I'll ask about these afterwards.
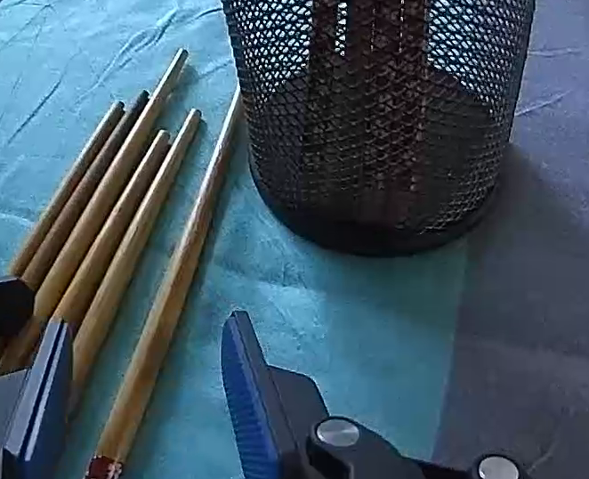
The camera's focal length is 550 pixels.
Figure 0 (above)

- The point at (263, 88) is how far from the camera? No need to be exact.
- Its depth is about 124 mm.
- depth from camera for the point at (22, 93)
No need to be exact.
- The camera is 201 mm from the point at (22, 93).
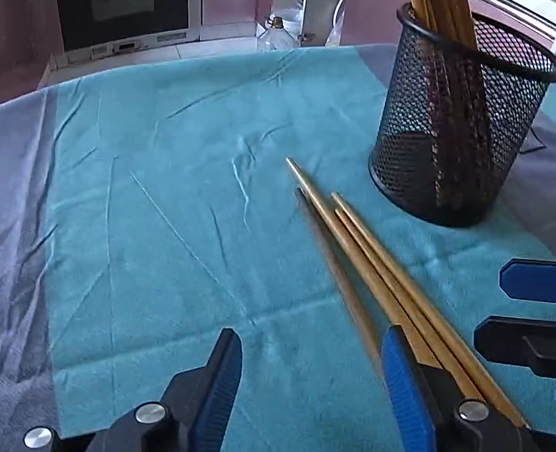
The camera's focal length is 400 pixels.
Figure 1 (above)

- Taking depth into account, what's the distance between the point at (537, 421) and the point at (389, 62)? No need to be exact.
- Just about 301 mm.
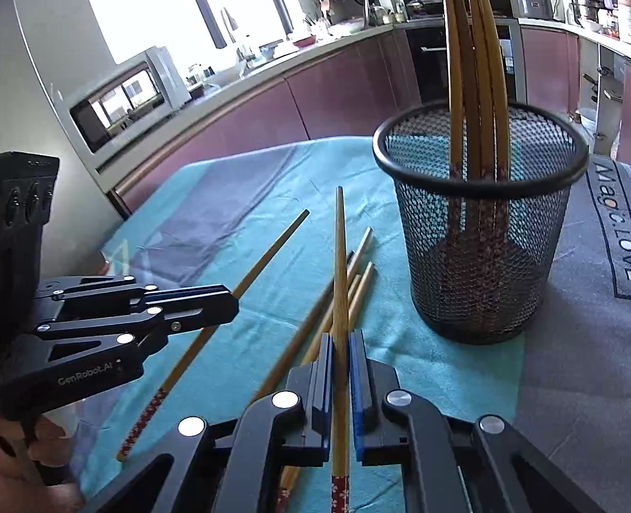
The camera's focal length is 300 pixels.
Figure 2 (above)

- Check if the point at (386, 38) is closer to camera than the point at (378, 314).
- no
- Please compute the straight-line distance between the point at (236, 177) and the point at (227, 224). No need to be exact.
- My estimate is 104 mm.
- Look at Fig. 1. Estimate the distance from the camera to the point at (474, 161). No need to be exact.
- Close to 168 mm.
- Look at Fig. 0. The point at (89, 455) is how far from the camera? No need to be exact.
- Around 117 mm.
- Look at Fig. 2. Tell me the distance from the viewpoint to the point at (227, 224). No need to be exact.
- Somewhere near 301 mm.
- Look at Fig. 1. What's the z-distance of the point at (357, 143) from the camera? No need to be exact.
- 239 mm from the camera.
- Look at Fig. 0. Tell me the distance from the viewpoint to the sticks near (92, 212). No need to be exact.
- It's roughly 155 mm from the lens.
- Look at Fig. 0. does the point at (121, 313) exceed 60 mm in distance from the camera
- yes
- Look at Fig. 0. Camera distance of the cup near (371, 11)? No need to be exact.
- 93 mm, roughly.
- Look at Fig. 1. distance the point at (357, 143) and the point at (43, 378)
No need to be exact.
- Just about 211 mm.
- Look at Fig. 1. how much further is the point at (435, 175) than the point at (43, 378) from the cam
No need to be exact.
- Around 55 mm, I think.
